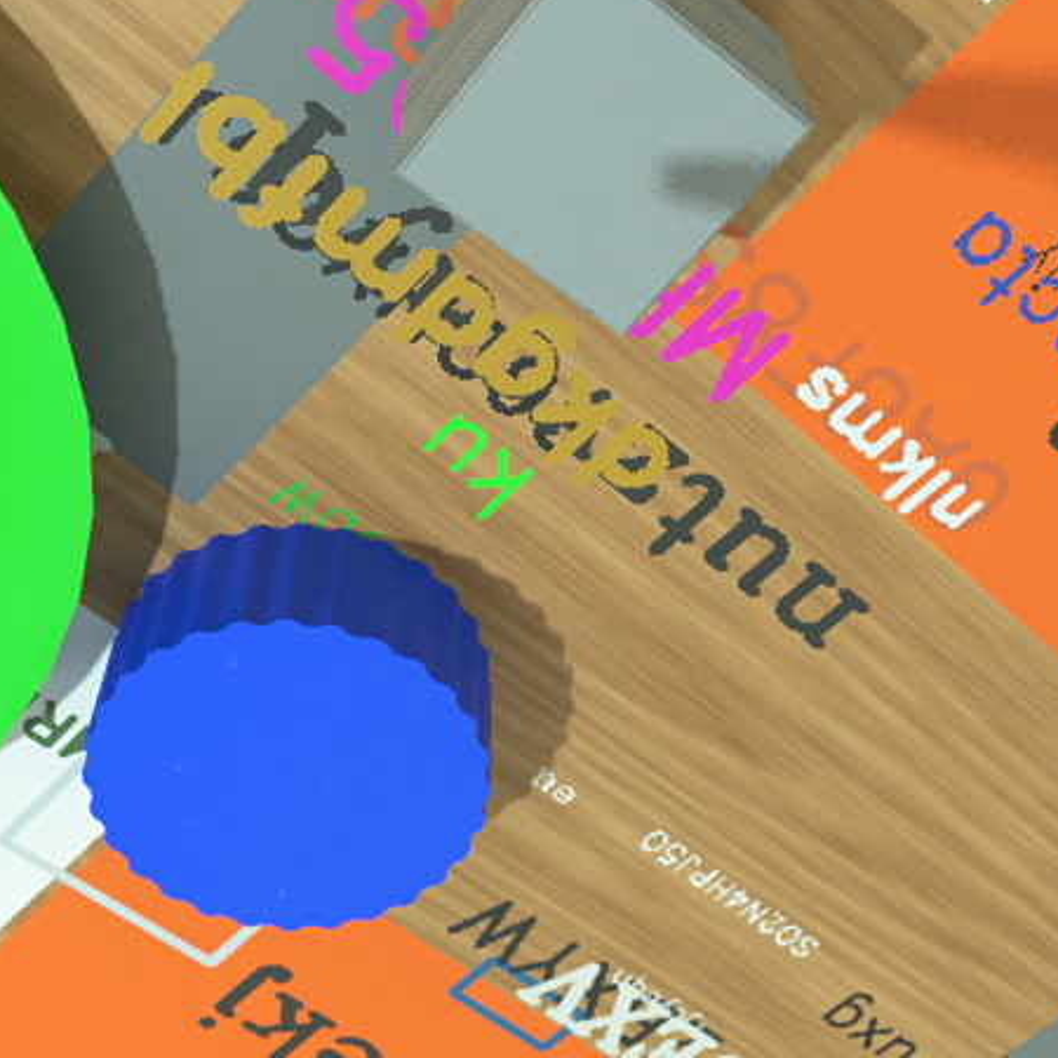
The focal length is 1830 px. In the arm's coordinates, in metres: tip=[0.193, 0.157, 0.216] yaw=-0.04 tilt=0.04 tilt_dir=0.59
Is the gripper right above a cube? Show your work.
Cube: pixel (600, 114)
Where the gripper would land: (530, 140)
Error right in the image: about 0.008 m
Error up in the image: about 0.003 m
Image right, in the arm's axes = (cos(yaw), sin(yaw)) = (cos(-0.04), sin(-0.04)) = (0.999, -0.040)
Image up, in the arm's axes = (-sin(yaw), cos(yaw)) = (0.040, 0.999)
Move = error right * image right + error up * image up = 0.008 * (0.999, -0.040) + 0.003 * (0.040, 0.999) = (0.008, 0.003) m
New position = tip + move = (0.193, 0.157) + (0.008, 0.003) = (0.201, 0.160) m
Length of the move = sqrt(0.008^2 + 0.003^2) = 0.009 m
Lined up (within 0.02 m)? 0.009 < 0.02, so yes
